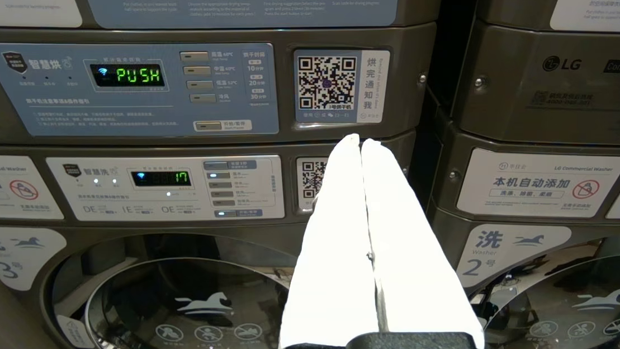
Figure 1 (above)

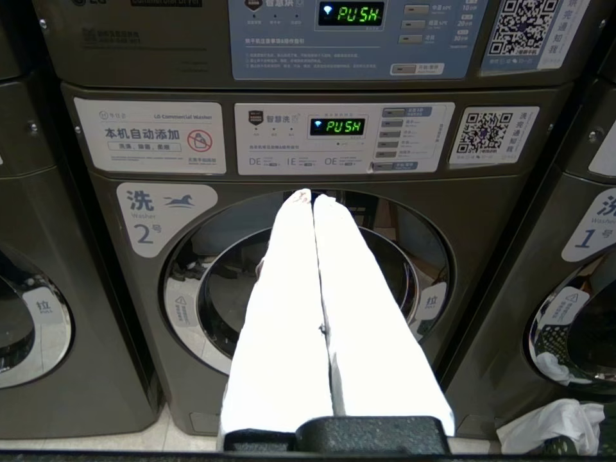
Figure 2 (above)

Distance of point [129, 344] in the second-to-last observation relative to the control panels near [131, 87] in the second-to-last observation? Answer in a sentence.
The vector from the control panels near [131, 87] in the second-to-last observation to point [129, 344] in the second-to-last observation has a length of 57cm.
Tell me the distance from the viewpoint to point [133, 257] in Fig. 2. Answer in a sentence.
The depth of point [133, 257] in Fig. 2 is 68cm.
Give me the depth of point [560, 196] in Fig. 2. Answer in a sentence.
Along the camera's viewing axis, point [560, 196] in Fig. 2 is 68cm out.
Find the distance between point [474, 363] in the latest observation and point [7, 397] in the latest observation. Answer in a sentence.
The actual distance between point [474, 363] in the latest observation and point [7, 397] in the latest observation is close to 111cm.
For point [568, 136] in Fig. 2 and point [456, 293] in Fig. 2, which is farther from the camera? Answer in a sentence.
Between point [568, 136] in Fig. 2 and point [456, 293] in Fig. 2, the object deeper in the scene is point [456, 293] in Fig. 2.
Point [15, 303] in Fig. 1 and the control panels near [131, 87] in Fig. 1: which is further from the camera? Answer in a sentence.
Between point [15, 303] in Fig. 1 and the control panels near [131, 87] in Fig. 1, the more distant from the lens is point [15, 303] in Fig. 1.
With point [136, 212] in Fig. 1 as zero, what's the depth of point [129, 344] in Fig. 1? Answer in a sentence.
With point [136, 212] in Fig. 1 set to zero depth, point [129, 344] in Fig. 1 sits at 23cm.
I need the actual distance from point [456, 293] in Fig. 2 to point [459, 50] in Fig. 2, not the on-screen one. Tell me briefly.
Straight-line distance, point [456, 293] in Fig. 2 to point [459, 50] in Fig. 2: 47cm.
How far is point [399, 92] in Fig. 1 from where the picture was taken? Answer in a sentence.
The distance from the camera to point [399, 92] in Fig. 1 is 41cm.
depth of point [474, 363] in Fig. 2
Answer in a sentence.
Point [474, 363] in Fig. 2 is at a depth of 98cm.
